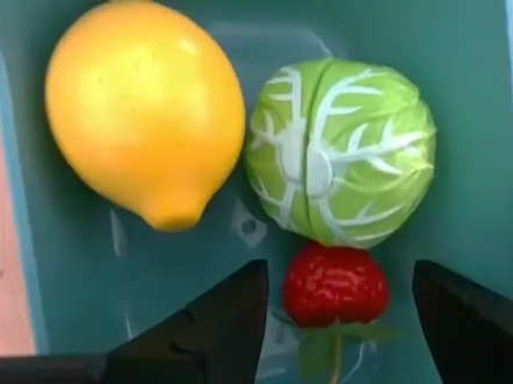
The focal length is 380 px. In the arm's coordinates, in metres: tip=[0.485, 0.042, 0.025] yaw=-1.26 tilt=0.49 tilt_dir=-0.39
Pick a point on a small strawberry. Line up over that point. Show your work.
Small strawberry: pixel (336, 294)
Spot straight below the gripper: (344, 280)
Error right in the image ≈ -0.003 m
Error up in the image ≈ -0.003 m
Image right, in the arm's axes = (cos(yaw), sin(yaw)) = (cos(-1.26), sin(-1.26)) = (0.306, -0.952)
Image up, in the arm's axes = (-sin(yaw), cos(yaw)) = (0.952, 0.306)
Move = error right × image right + error up × image up = -0.003 × (0.306, -0.952) + (-0.003) × (0.952, 0.306) = (-0.004, 0.002) m
Target = tip + move = (0.485, 0.042) + (-0.004, 0.002) = (0.481, 0.044) m
Distance to move = √((-0.004)² + 0.002²) = 0.004 m
Already lined up (within 0.02 m)? 0.004 < 0.02, so yes
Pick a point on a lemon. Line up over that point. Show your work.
Lemon: pixel (144, 93)
Spot straight below the gripper: (344, 280)
Error right in the image ≈ -0.052 m
Error up in the image ≈ 0.044 m
Image right, in the arm's axes = (cos(yaw), sin(yaw)) = (cos(-1.26), sin(-1.26)) = (0.306, -0.952)
Image up, in the arm's axes = (-sin(yaw), cos(yaw)) = (0.952, 0.306)
Move = error right × image right + error up × image up = -0.052 × (0.306, -0.952) + 0.044 × (0.952, 0.306) = (0.026, 0.063) m
Target = tip + move = (0.485, 0.042) + (0.026, 0.063) = (0.511, 0.105) m
Distance to move = √(0.026² + 0.063²) = 0.068 m
Already lined up (within 0.02 m)? 0.068 ≥ 0.02, so no
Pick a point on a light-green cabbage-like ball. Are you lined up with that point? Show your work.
Light-green cabbage-like ball: pixel (339, 150)
Spot straight below the gripper: (344, 280)
Error right in the image ≈ -0.009 m
Error up in the image ≈ 0.034 m
Image right, in the arm's axes = (cos(yaw), sin(yaw)) = (cos(-1.26), sin(-1.26)) = (0.306, -0.952)
Image up, in the arm's axes = (-sin(yaw), cos(yaw)) = (0.952, 0.306)
Move = error right × image right + error up × image up = -0.009 × (0.306, -0.952) + 0.034 × (0.952, 0.306) = (0.030, 0.019) m
Target = tip + move = (0.485, 0.042) + (0.030, 0.019) = (0.515, 0.061) m
Distance to move = √(0.030² + 0.019²) = 0.036 m
Lined up (within 0.02 m)? 0.036 ≥ 0.02, so no
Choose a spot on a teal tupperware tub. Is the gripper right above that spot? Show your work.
Teal tupperware tub: pixel (115, 273)
Spot straight below the gripper: (344, 280)
Error right in the image ≈ -0.063 m
Error up in the image ≈ 0.002 m
Image right, in the arm's axes = (cos(yaw), sin(yaw)) = (cos(-1.26), sin(-1.26)) = (0.306, -0.952)
Image up, in the arm's axes = (-sin(yaw), cos(yaw)) = (0.952, 0.306)
Move = error right × image right + error up × image up = -0.063 × (0.306, -0.952) + 0.002 × (0.952, 0.306) = (-0.017, 0.061) m
Target = tip + move = (0.485, 0.042) + (-0.017, 0.061) = (0.468, 0.103) m
Distance to move = √((-0.017)² + 0.061²) = 0.063 m
Lined up (within 0.02 m)? 0.063 ≥ 0.02, so no
